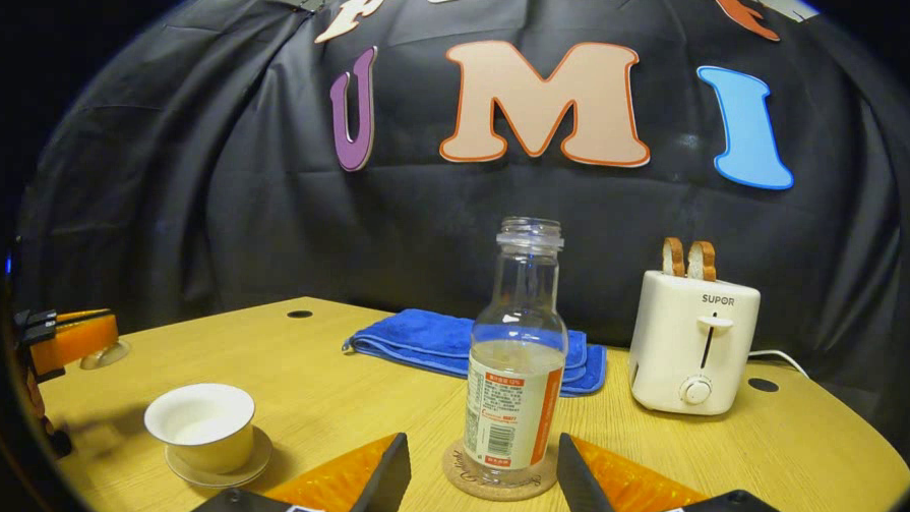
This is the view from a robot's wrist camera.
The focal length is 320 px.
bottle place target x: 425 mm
the depth at the folded blue towel at column 442, row 338, in mm? Roughly is fine. Number only.
=> 477
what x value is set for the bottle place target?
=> The bottle place target x is 425 mm.
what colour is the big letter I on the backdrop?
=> The letter I is light blue.
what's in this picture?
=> A wooden table holds a clear bottle on a coaster, a cup on a saucer, a folded cloth and a toaster with bread in it, with gripper fingers in view and large letters on a dark backdrop.
